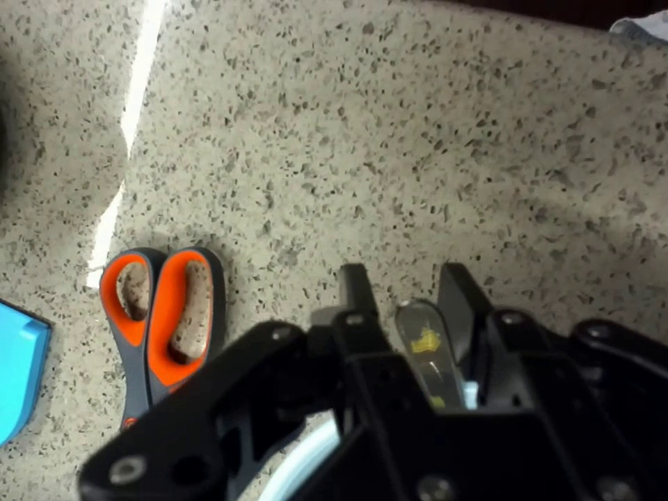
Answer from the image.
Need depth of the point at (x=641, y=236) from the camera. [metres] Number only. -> 0.216
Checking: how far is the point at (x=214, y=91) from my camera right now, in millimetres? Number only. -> 263
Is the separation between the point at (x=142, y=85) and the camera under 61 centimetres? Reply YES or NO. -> YES
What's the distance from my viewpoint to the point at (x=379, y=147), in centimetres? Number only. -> 24.2
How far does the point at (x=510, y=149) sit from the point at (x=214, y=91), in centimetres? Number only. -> 14.9
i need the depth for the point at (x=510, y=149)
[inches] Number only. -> 8.9
